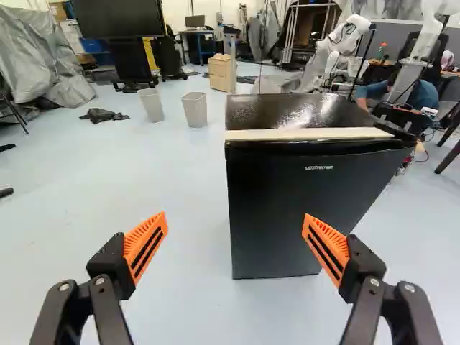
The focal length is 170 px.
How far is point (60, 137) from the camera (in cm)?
214.5
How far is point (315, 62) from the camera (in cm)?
283.3
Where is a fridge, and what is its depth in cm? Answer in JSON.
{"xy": [277, 112], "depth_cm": 55.0}
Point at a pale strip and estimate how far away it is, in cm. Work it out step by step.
Pixel: (308, 134)
Edge pixels: (225, 136), (386, 132)
Apparent size = √((386 − 225)² + (136 − 132)²) = 161 px
True size ≈ 42.2 cm
Depth = focal length × true size ÷ apparent size = 170 × 42.2 ÷ 161 = 44.6 cm
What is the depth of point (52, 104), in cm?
291.3
